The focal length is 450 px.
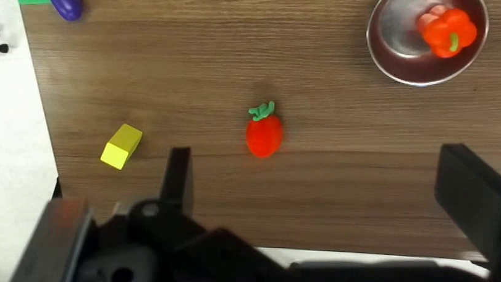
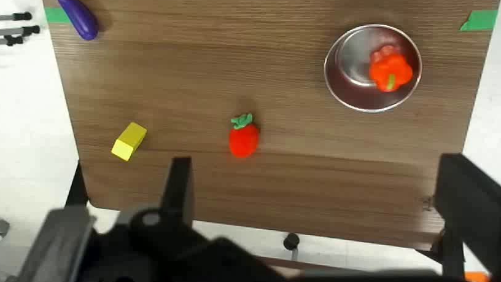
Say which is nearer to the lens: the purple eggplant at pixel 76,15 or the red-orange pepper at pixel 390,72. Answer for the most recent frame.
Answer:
The red-orange pepper
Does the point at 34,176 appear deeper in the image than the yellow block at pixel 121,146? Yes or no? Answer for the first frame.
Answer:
Yes
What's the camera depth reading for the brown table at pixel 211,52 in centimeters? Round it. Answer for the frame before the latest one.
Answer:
56cm
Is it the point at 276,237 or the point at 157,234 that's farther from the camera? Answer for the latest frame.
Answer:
The point at 276,237
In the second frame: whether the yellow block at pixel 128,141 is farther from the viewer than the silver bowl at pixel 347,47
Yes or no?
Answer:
Yes
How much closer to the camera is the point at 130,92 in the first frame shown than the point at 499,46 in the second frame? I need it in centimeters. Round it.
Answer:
63cm
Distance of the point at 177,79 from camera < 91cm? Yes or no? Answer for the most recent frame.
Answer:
Yes
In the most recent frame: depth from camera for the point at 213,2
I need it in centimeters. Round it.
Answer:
62cm
